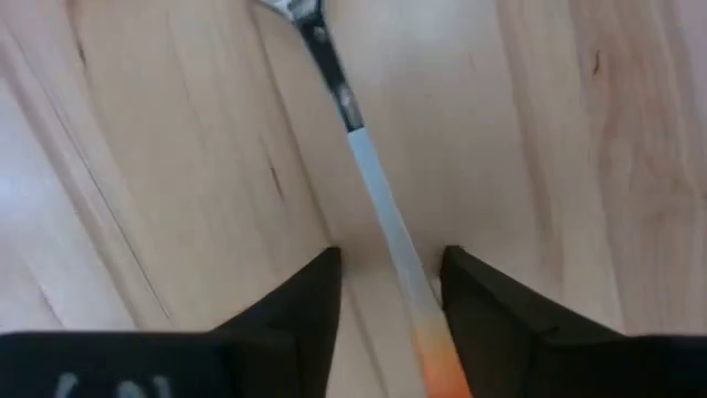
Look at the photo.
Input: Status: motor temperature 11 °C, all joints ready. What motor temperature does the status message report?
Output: The motor temperature is 11 °C.
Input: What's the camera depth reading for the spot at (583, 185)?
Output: Around 3.8 inches.
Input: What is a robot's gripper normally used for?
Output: Grasping and moving objects
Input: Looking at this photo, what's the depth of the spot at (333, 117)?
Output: It's 3.7 inches away.
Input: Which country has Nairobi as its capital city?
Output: Nairobi is the capital of Kenya.
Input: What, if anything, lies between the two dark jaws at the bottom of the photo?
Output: A slim pale blue and orange handle
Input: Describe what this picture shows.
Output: A slender object with a shiny metallic end and a pale blue handle that turns orange lies on a light wooden surface, between the two black jaws of a gripper.
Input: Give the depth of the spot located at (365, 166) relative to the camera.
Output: 3.8 inches, roughly.
